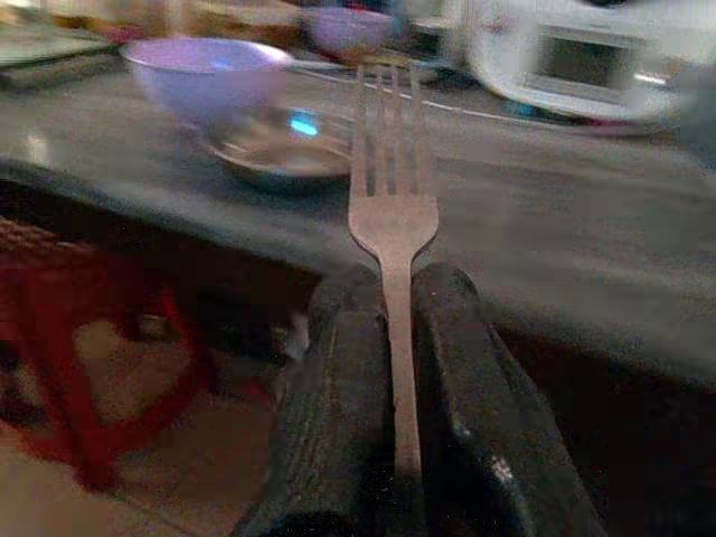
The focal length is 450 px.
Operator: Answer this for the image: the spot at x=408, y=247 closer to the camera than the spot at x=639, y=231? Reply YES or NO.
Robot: YES
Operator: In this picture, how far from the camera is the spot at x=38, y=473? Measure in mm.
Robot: About 857 mm
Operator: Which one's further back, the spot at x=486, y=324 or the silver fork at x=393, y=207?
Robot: The silver fork at x=393, y=207
